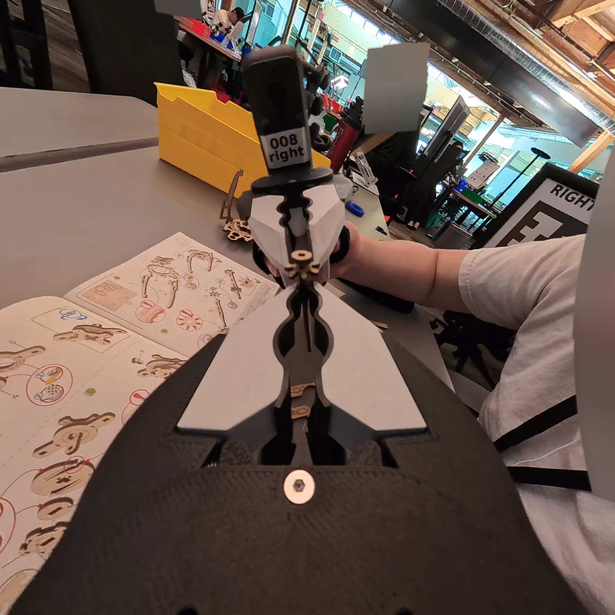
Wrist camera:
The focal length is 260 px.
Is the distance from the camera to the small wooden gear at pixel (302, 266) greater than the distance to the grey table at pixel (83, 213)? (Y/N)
N
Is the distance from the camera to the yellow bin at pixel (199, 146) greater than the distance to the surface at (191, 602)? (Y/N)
Y
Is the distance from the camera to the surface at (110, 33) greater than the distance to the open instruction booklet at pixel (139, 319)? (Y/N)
Y
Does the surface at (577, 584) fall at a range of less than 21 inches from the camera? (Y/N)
Y
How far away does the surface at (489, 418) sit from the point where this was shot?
34.2 centimetres
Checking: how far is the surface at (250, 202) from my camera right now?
19.8 centimetres
